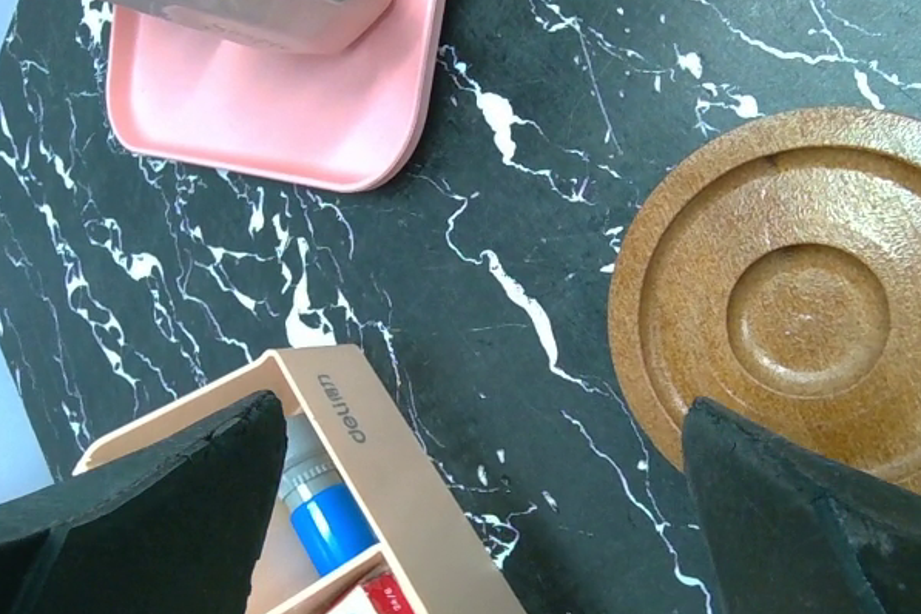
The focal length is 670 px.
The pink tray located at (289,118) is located 19.9 cm from the end effector's fingertips.
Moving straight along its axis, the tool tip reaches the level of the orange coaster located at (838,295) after 3.5 cm.
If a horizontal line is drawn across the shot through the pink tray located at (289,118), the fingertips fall below it.
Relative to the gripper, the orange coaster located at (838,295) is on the right.
